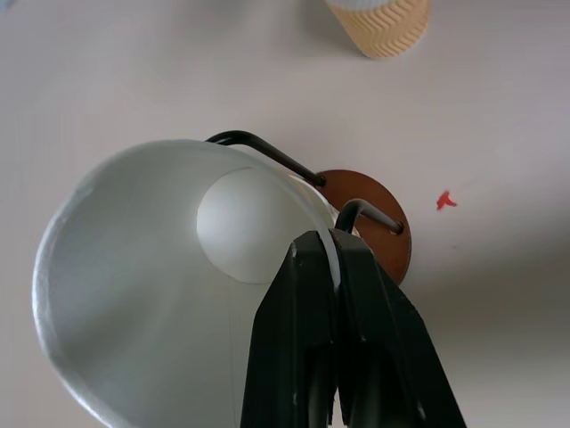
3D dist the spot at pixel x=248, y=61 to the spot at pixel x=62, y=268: 0.264 meters
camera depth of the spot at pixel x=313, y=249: 0.078 meters
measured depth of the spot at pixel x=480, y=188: 0.221 meters
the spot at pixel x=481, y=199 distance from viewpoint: 0.221 meters
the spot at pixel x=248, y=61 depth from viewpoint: 0.305 meters
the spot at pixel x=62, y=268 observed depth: 0.088 meters
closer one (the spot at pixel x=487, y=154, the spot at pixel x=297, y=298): the spot at pixel x=297, y=298
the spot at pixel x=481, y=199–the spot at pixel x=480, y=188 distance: 0.007 meters
